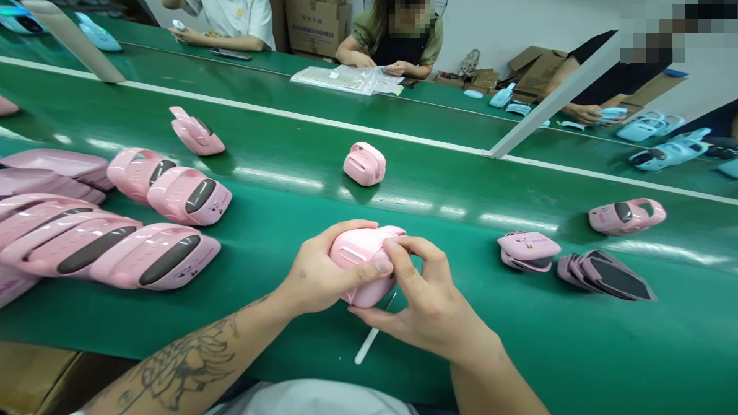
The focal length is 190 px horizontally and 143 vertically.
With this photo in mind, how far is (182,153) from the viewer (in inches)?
20.43

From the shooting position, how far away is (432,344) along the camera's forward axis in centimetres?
17.0

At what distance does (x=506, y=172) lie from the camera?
65.8cm

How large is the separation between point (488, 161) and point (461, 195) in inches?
10.61

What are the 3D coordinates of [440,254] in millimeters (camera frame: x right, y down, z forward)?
(67, 59, 183)

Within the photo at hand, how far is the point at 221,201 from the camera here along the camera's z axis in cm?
36.6

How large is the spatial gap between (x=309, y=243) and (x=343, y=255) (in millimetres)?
43

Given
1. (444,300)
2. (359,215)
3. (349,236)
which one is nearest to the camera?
(444,300)

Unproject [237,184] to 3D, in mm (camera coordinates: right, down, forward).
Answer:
(-315, -74, 465)

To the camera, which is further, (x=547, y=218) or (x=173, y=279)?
(x=547, y=218)

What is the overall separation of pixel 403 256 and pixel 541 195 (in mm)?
650

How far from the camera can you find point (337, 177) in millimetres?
513

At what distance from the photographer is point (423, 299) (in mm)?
167

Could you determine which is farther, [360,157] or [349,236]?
[360,157]

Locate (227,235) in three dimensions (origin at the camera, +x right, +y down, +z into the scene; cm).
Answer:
(-26.9, 7.2, 36.5)

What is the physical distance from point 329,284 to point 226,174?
49.6 centimetres

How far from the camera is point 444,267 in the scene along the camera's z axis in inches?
7.17

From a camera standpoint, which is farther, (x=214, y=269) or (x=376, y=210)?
(x=376, y=210)

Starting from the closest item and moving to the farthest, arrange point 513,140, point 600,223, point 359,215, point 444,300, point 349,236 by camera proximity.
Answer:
point 444,300
point 349,236
point 359,215
point 600,223
point 513,140

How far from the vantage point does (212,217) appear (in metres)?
0.357

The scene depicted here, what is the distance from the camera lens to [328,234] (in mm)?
217

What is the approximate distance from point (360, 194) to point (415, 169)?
23.1 centimetres

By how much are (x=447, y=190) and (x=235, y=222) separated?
53.0 cm
